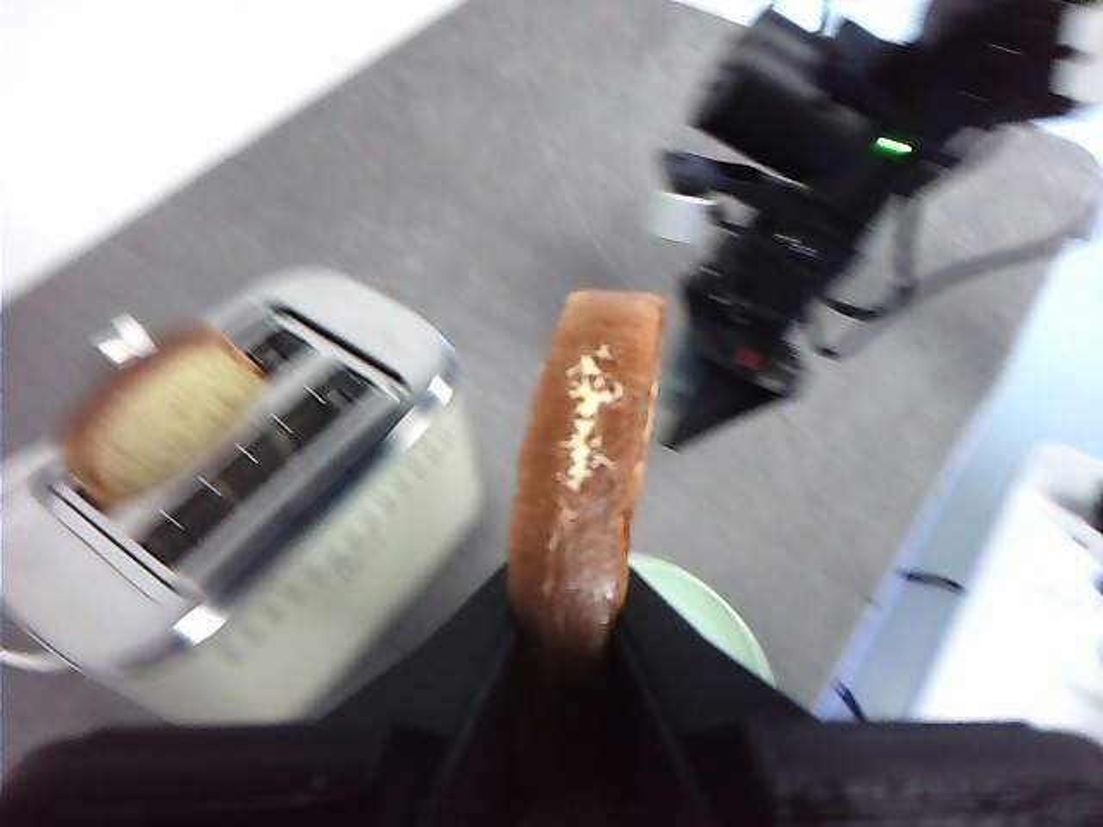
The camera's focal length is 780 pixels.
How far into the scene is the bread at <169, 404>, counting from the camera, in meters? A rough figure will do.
approx. 0.41 meters
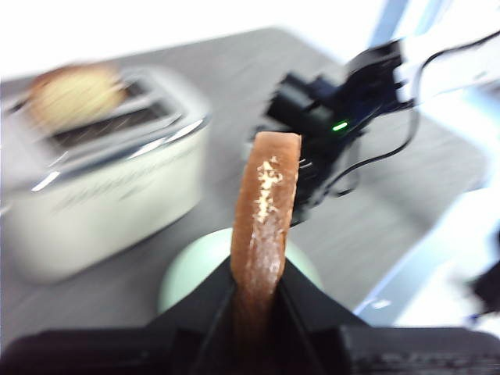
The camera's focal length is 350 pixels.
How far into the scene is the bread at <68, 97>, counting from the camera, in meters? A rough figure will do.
approx. 0.41 meters
